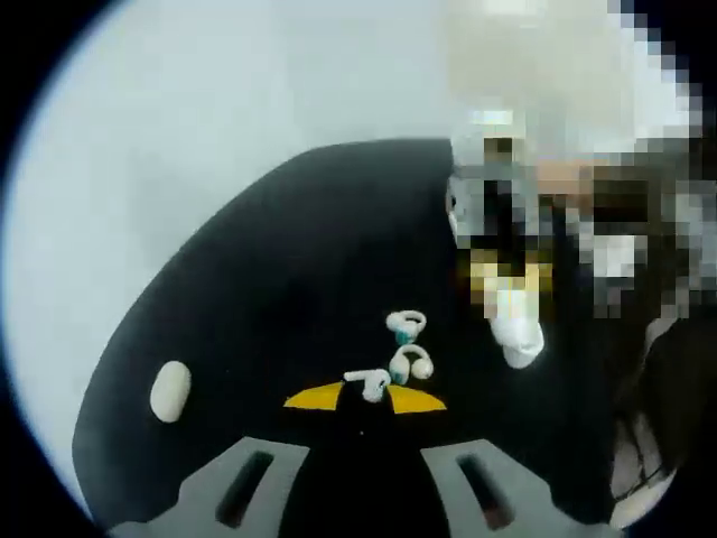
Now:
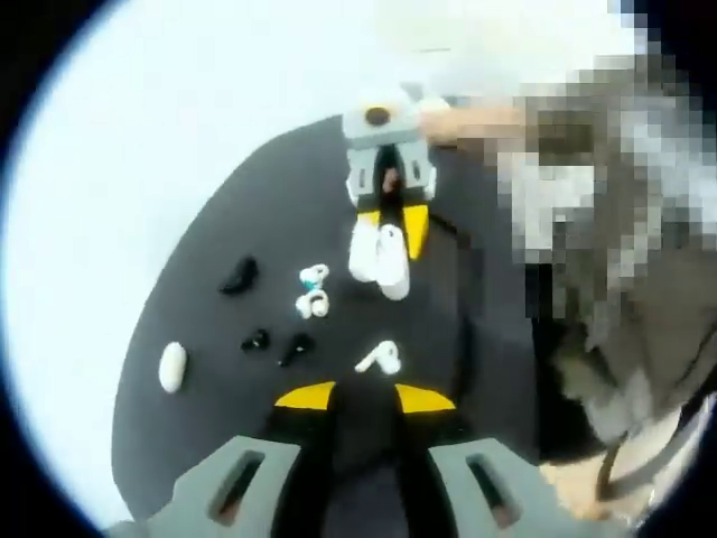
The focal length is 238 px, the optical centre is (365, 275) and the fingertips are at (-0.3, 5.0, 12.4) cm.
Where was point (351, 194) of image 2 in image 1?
[455, 230]
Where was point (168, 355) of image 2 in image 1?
[166, 376]
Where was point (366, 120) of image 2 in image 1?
[483, 149]
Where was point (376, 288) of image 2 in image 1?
[499, 353]
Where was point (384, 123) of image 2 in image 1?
[505, 156]
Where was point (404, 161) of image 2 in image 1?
[525, 205]
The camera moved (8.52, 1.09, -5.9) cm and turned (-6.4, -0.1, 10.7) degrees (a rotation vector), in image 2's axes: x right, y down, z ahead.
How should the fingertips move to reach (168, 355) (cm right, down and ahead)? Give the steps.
Same point in image 1: (166, 376)
Lens distortion: too large to triangulate
Depth by eye ≈ 20.4 cm
Right of the camera ≈ -24.2 cm
Down from the camera ≈ 9.8 cm
From the fingertips = (right, down, depth) - fingertips = (-24.2, 9.8, 20.4) - (-0.3, 5.0, 12.4) = (-23.9, 4.8, 8.0) cm
Between the fingers? no
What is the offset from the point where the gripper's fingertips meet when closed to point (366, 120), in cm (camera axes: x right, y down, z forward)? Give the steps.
Same point in image 1: (483, 149)
Lens distortion: too large to triangulate
Depth by eye ≈ 19.8 cm
Right of the camera ≈ 0.2 cm
Down from the camera ≈ -15.3 cm
From the fingertips = (right, down, depth) - fingertips = (0.2, -15.3, 19.8) - (-0.3, 5.0, 12.4) = (0.5, -20.3, 7.4) cm
Between the fingers? no
